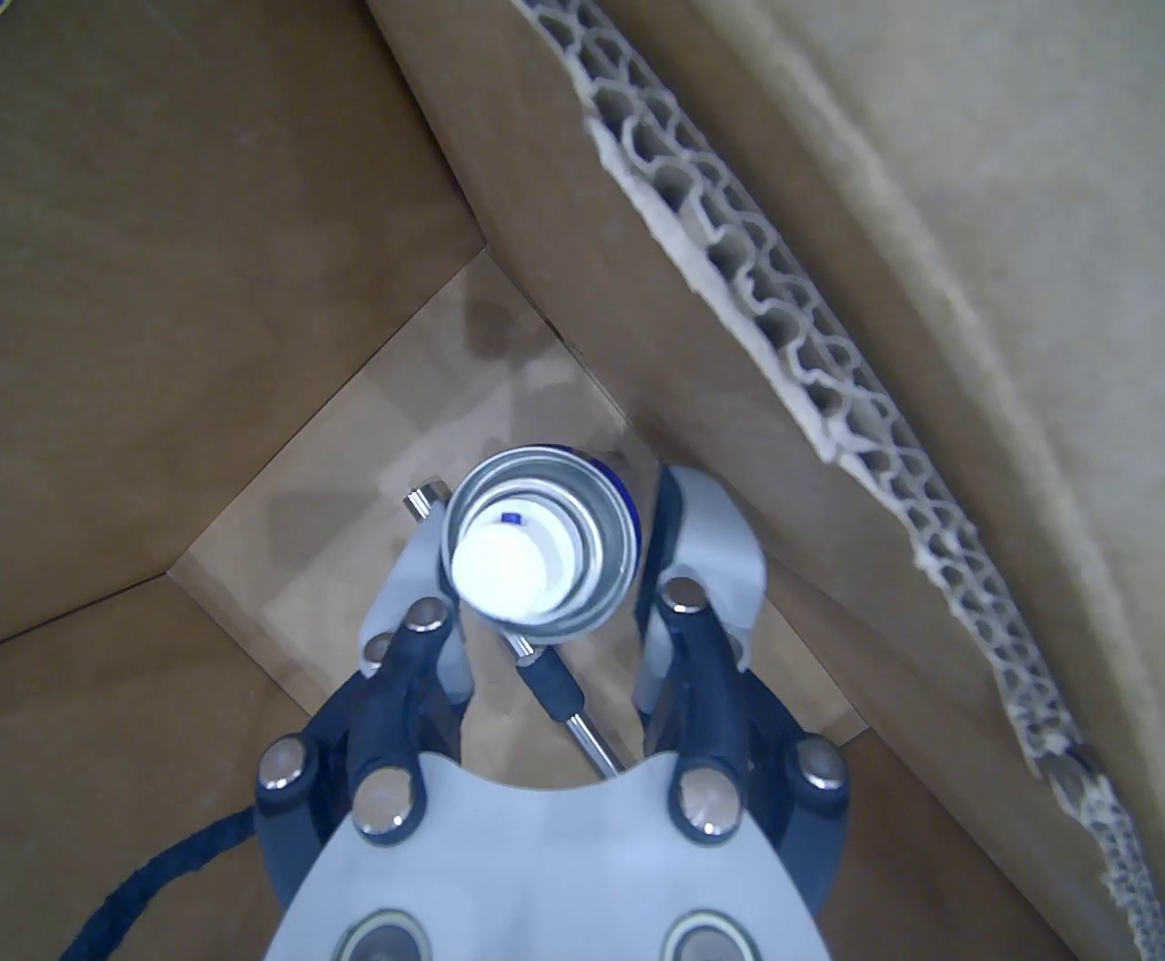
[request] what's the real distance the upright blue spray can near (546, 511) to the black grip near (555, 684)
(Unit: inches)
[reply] 5 in.
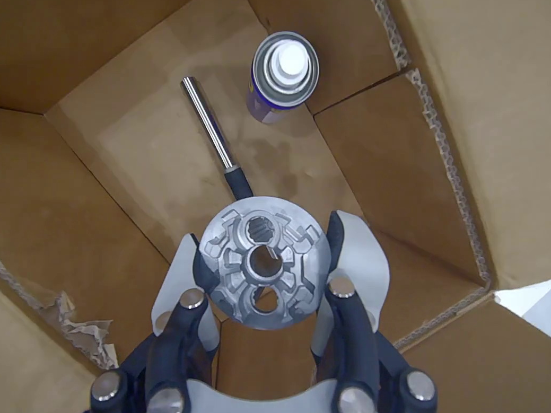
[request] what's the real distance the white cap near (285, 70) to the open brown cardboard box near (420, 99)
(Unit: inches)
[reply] 3 in.
